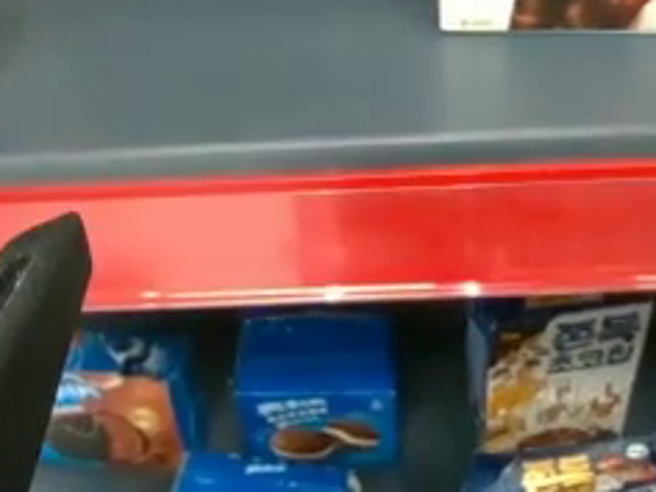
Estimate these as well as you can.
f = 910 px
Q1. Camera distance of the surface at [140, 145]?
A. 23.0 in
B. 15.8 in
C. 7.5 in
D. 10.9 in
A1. D

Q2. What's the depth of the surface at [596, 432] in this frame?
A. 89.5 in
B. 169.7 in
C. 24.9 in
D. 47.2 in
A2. C

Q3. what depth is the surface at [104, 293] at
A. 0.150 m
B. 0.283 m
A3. B

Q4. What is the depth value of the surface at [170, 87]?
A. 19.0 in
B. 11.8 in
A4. B

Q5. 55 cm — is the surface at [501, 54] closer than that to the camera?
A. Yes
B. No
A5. A

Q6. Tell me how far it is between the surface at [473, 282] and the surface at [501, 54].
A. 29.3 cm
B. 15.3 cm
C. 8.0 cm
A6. C

